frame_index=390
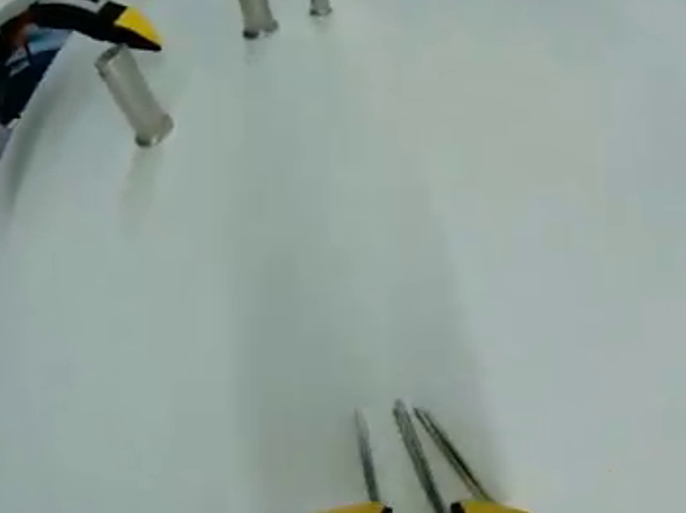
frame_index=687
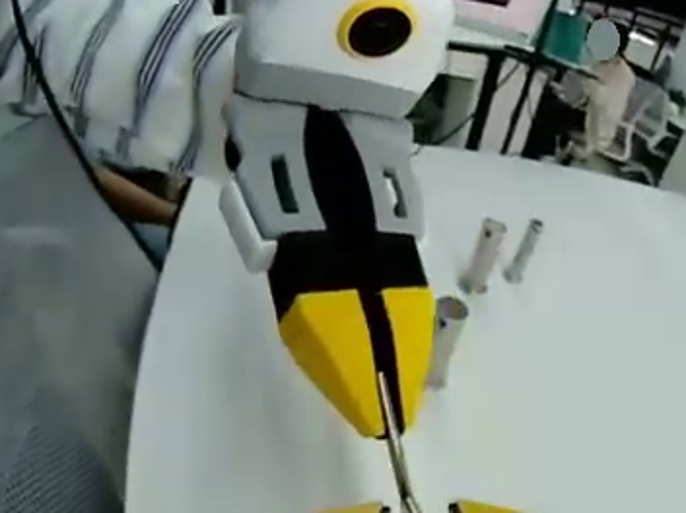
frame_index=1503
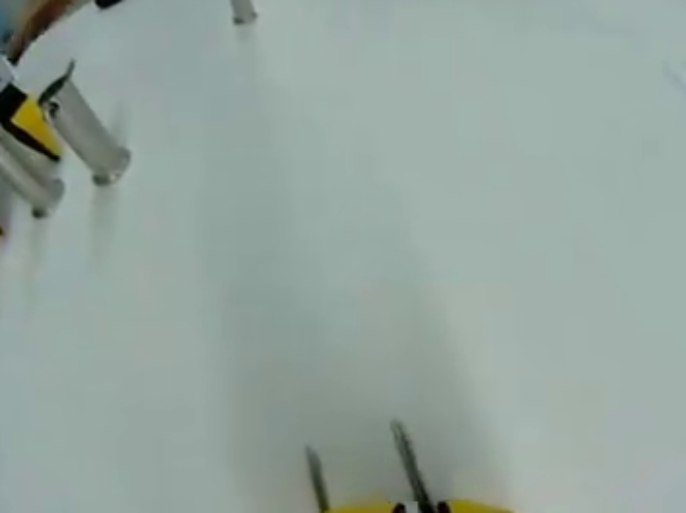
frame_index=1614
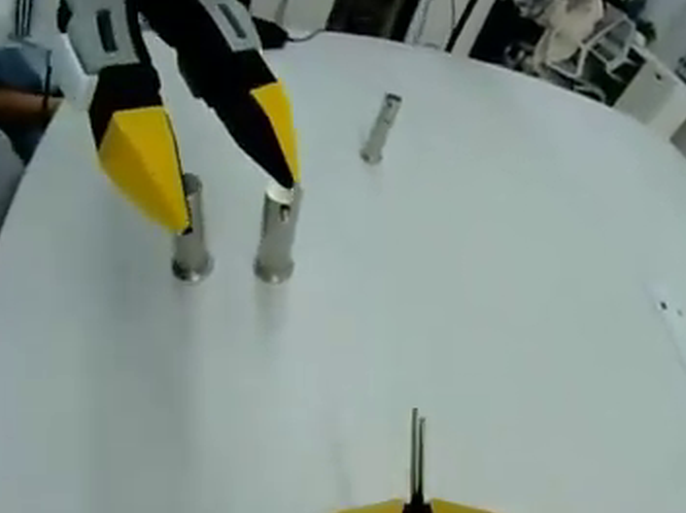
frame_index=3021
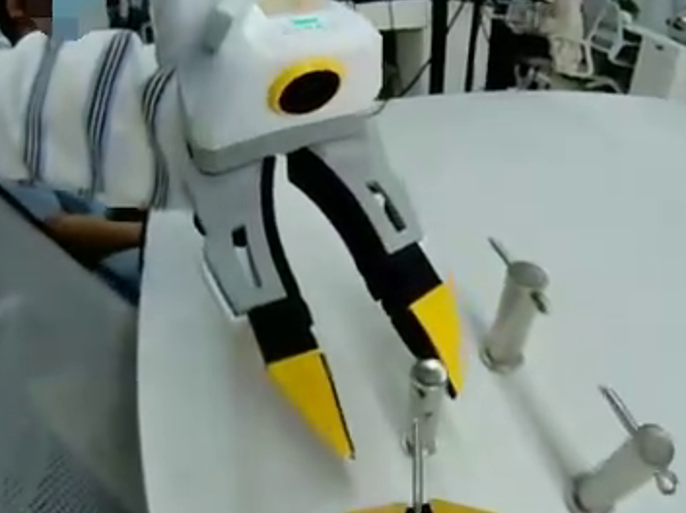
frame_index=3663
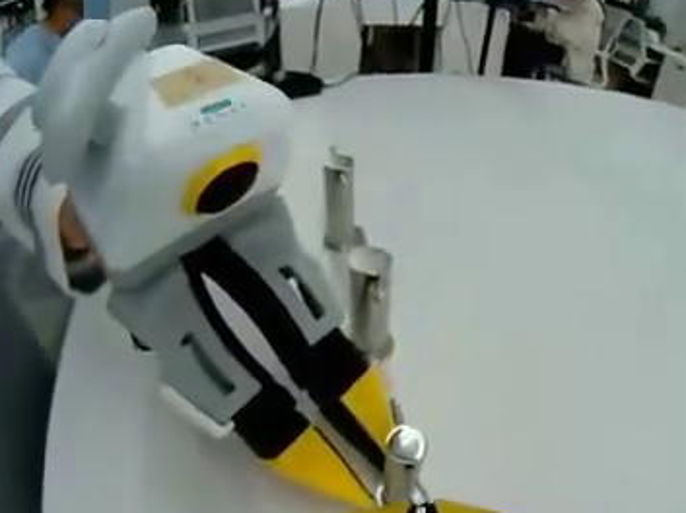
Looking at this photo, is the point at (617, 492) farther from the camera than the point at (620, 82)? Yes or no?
No
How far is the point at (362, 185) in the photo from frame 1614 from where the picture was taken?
32.2 cm from the camera.
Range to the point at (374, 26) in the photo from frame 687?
About 12.4 cm from the camera.
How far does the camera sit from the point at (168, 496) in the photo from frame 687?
Around 17.6 cm.
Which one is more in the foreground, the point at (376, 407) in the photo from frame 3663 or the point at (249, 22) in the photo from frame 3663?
The point at (376, 407) in the photo from frame 3663, it seems.
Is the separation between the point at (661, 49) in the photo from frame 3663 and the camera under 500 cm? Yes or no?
Yes
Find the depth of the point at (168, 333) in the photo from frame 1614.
Depth: 21.2 cm.
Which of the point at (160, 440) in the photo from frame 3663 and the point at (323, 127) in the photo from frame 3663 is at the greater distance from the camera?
The point at (323, 127) in the photo from frame 3663 is deeper.
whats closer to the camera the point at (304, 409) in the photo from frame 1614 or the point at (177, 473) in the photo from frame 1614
The point at (177, 473) in the photo from frame 1614 sits closer.
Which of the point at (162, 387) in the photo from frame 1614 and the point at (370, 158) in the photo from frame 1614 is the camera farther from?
The point at (370, 158) in the photo from frame 1614, by depth.
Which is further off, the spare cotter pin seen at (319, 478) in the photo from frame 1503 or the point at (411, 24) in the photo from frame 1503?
The point at (411, 24) in the photo from frame 1503 is the farther one.
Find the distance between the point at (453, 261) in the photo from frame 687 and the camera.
It's 36.2 cm away.
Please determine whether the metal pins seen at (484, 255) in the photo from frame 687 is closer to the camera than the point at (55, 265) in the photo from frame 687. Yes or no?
No
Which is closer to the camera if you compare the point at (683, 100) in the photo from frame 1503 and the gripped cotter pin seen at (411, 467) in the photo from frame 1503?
The gripped cotter pin seen at (411, 467) in the photo from frame 1503, I think.
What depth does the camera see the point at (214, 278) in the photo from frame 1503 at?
15.7 cm.
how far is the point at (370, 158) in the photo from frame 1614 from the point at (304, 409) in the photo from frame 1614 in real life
Best guess: 21.7 cm.
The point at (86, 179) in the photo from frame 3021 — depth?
It's about 21.6 cm away.
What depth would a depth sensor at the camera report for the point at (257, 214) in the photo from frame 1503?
The camera is 16.8 cm from the point at (257, 214) in the photo from frame 1503.
